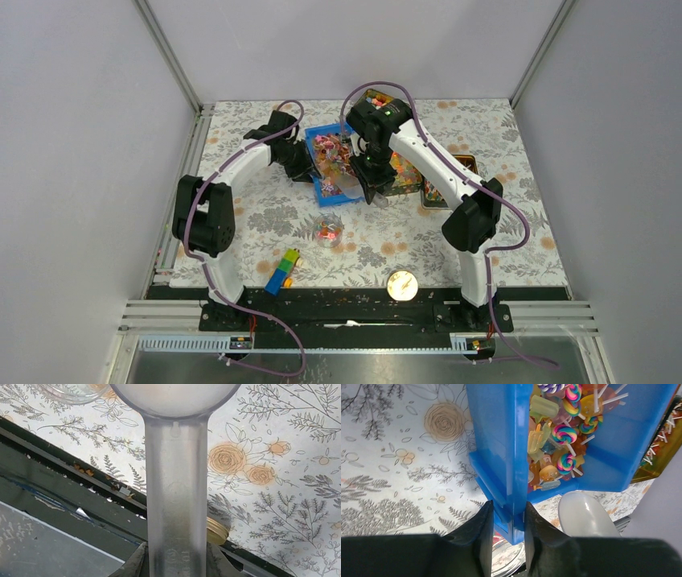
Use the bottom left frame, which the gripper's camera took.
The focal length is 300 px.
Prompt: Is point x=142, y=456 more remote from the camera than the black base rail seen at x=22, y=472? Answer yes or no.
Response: No

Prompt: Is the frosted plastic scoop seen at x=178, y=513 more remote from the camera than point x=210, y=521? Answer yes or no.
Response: No

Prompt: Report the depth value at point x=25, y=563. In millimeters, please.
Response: 584 mm

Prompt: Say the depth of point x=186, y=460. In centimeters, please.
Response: 11.1 cm

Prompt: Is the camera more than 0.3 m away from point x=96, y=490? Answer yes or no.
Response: Yes

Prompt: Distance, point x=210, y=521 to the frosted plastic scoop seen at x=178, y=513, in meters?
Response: 0.253 m

